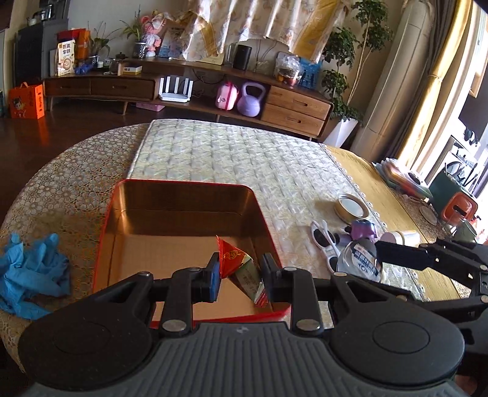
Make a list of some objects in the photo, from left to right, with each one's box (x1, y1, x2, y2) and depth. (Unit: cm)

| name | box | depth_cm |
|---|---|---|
| brown rectangular box | [93, 179, 288, 321] | 29.3 |
| black cylindrical speaker | [232, 45, 252, 70] | 151.7 |
| purple kettlebell | [237, 82, 266, 117] | 158.1 |
| round tape roll | [334, 194, 369, 224] | 42.1 |
| clear plastic container | [337, 238, 382, 282] | 14.8 |
| purple toy | [346, 220, 378, 241] | 34.9 |
| white cup | [380, 230, 421, 247] | 35.7 |

